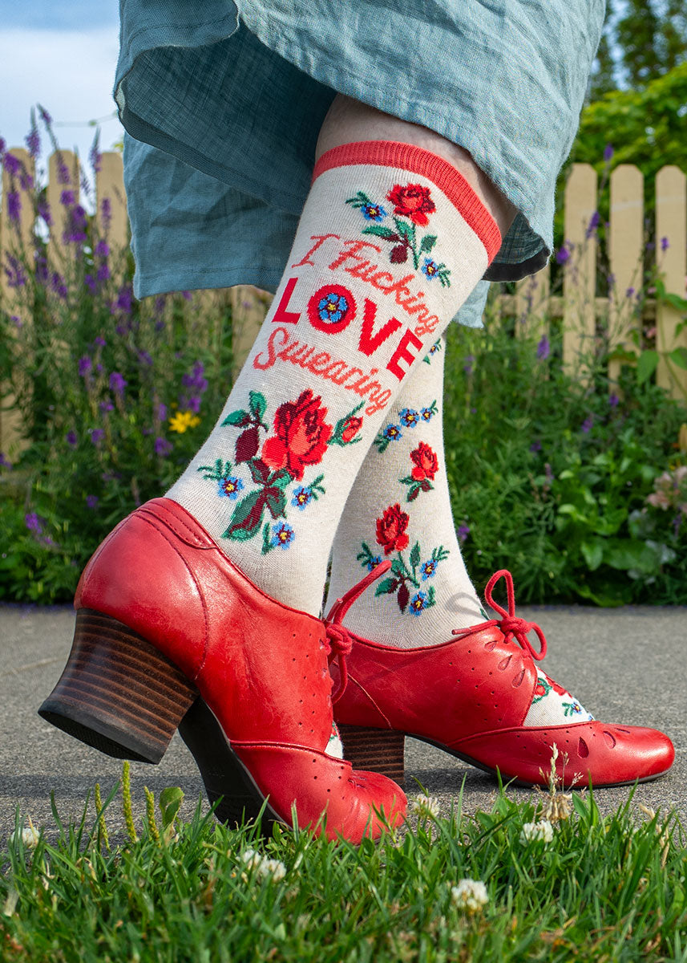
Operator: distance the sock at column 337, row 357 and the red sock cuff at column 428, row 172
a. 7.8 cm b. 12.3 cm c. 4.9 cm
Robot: b
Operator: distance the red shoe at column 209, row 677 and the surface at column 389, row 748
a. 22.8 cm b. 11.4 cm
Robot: a
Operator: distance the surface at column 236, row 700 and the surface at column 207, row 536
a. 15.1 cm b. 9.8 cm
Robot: b
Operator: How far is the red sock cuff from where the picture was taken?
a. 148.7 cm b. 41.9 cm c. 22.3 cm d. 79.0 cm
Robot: d
